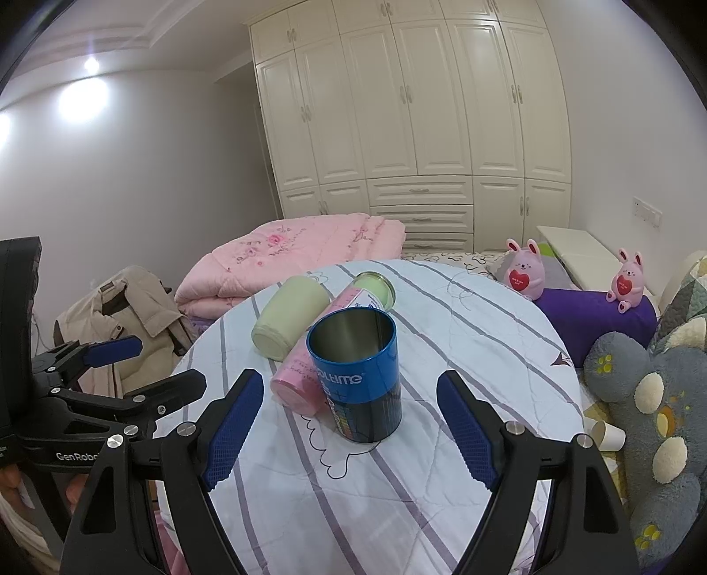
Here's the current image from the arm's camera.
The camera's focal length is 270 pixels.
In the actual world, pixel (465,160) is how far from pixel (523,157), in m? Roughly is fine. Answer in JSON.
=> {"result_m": 0.4}
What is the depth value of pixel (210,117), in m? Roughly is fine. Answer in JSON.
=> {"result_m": 2.3}
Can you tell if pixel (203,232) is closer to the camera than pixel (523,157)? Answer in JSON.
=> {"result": false}
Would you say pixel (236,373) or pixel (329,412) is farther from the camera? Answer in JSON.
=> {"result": "pixel (236,373)"}
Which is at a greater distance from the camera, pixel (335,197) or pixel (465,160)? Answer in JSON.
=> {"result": "pixel (335,197)"}
